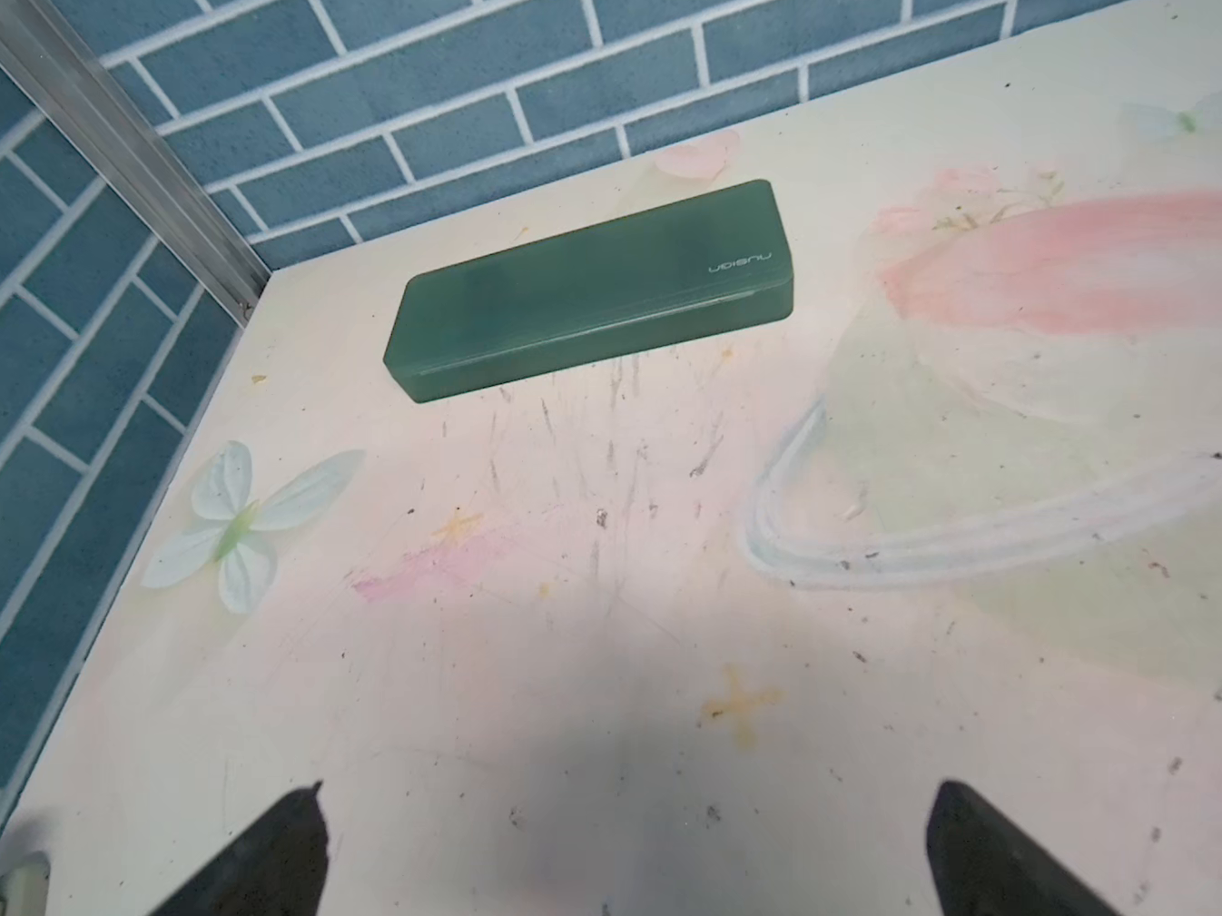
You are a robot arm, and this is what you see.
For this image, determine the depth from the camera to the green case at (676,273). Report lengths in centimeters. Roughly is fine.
Maybe 28cm.
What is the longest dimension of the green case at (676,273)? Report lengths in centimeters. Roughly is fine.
It measures roughly 20cm.
